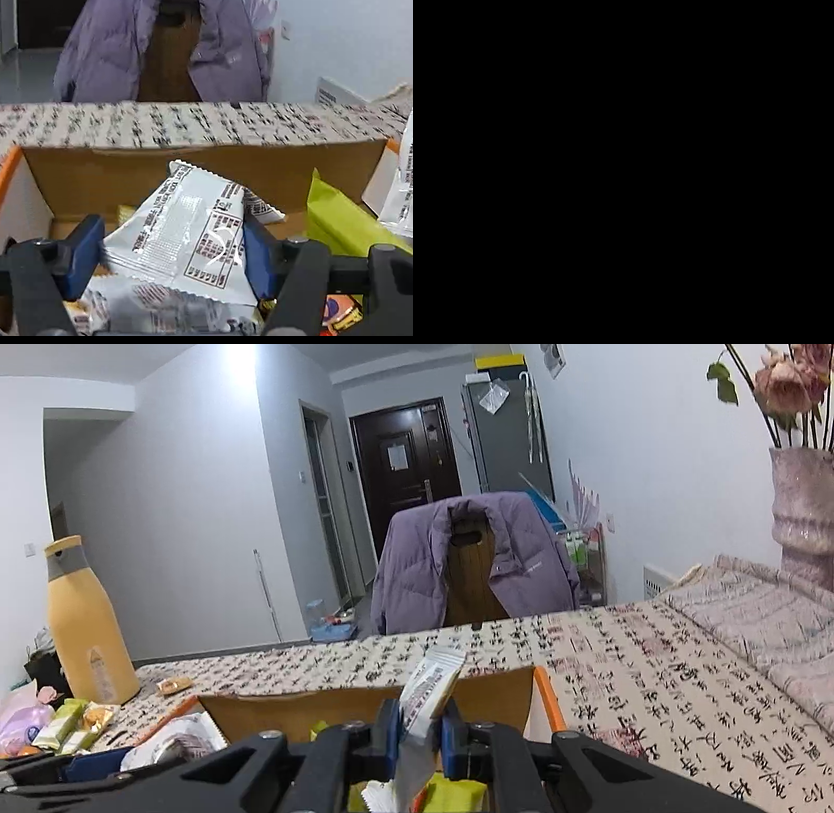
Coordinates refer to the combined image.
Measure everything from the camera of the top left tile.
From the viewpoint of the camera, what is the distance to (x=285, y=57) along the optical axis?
1864mm

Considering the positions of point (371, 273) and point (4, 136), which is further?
point (4, 136)

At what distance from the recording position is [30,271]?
0.084 m

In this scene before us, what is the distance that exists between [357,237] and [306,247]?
0.375 ft

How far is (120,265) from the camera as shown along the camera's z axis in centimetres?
13.6

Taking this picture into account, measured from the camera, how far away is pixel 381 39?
3.834ft

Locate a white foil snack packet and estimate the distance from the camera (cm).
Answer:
(183, 229), 14.7 cm

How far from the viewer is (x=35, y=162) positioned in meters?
0.280

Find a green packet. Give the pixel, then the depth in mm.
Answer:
(339, 223), 212 mm

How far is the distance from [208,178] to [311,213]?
86 mm

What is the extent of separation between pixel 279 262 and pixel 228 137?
40.8 centimetres

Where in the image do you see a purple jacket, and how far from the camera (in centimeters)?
(109, 46), 103.3 centimeters

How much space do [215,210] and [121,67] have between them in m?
0.973

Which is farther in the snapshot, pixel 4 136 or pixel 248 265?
pixel 4 136

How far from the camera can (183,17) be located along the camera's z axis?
42.99 inches

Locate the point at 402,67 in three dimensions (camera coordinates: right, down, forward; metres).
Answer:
(0.601, -0.286, 1.081)

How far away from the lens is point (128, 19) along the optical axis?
1.032 m

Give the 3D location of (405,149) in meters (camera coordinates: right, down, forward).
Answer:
(0.124, -0.009, 0.228)

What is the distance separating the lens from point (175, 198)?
15.8 centimetres

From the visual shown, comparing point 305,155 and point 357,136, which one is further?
point 357,136
